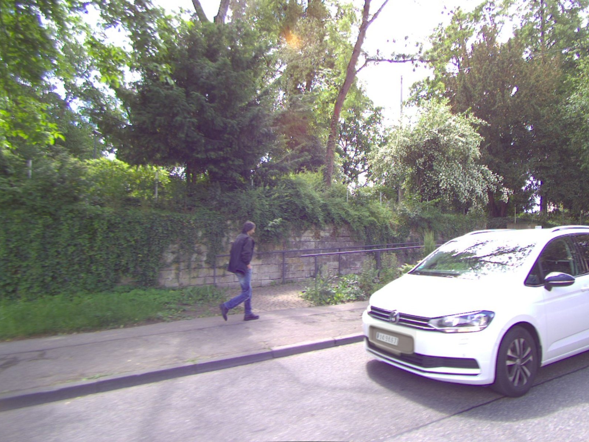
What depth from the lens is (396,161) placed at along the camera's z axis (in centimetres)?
1412

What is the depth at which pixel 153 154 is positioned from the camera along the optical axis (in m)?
10.0

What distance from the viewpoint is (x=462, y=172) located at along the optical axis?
14408mm

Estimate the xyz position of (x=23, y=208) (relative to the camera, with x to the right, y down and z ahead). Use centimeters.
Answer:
(-519, -24, 719)

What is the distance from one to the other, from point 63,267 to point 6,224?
121 cm

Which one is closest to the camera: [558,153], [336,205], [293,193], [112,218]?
[112,218]

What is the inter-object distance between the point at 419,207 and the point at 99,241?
10103mm

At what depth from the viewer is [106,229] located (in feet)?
25.7

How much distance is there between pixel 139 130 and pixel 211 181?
3142 mm

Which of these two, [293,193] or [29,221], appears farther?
[293,193]

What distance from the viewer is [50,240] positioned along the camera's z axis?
729 centimetres

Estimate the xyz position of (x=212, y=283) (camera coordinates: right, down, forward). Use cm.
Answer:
(-197, 143, 879)

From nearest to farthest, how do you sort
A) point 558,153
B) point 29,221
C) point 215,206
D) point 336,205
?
point 29,221 < point 215,206 < point 336,205 < point 558,153

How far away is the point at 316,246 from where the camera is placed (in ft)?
28.3

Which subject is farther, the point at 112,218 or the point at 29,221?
the point at 112,218

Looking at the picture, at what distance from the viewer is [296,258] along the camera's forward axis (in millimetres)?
10329

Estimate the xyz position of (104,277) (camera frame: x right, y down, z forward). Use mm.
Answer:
(-3914, 1118, 7655)

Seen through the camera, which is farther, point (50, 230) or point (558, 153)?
point (558, 153)

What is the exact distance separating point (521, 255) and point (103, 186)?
8462mm

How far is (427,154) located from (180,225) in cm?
1079

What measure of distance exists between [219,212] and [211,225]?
1.24 feet

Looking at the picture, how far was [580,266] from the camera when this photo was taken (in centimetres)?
424

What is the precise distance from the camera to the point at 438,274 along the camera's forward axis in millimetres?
4024
